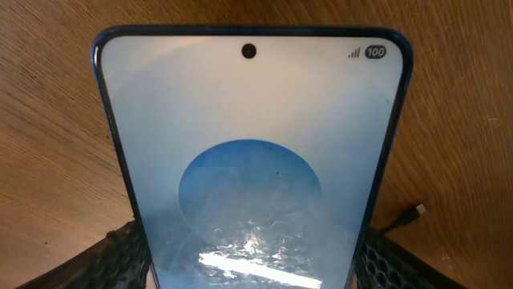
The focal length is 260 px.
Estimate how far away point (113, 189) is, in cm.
19.8
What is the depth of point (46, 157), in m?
0.178
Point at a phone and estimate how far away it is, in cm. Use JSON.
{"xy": [252, 109], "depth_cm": 6.5}
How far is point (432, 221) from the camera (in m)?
0.254
